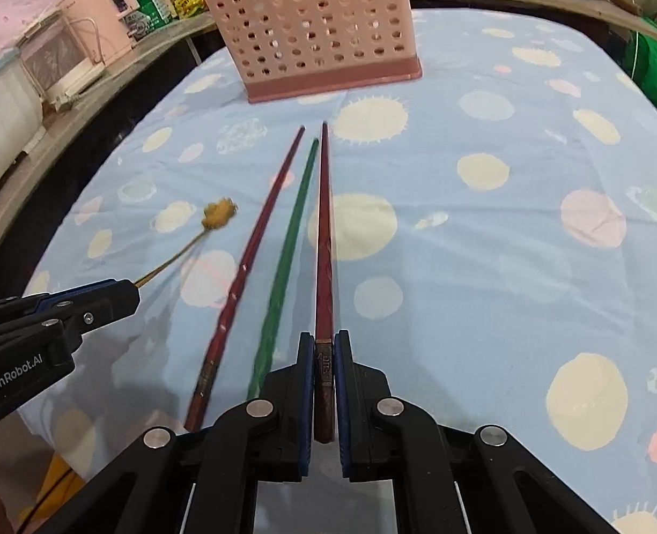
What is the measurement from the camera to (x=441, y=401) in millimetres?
130

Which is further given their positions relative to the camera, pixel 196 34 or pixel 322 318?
pixel 196 34

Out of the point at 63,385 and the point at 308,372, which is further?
the point at 63,385

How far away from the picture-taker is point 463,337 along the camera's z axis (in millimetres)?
143

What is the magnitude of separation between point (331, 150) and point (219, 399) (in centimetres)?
18.6

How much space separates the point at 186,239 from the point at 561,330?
0.791ft

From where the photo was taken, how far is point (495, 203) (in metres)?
0.18

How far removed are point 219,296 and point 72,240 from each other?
9.05 inches

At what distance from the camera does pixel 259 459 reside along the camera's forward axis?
0.06 metres

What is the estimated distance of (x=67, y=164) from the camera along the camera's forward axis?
522 mm

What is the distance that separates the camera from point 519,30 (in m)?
0.32

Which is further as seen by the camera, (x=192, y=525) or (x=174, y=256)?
(x=174, y=256)

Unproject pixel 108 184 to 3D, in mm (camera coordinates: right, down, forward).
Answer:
(-257, -95, 318)

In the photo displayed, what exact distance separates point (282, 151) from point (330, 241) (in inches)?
4.34

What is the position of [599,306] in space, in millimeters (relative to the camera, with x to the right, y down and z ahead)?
(138, 21, 127)

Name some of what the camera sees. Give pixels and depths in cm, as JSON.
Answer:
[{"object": "dark red chopstick", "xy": [324, 245], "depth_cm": 18.0}]

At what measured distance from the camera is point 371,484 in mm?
117

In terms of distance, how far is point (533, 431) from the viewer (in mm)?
110
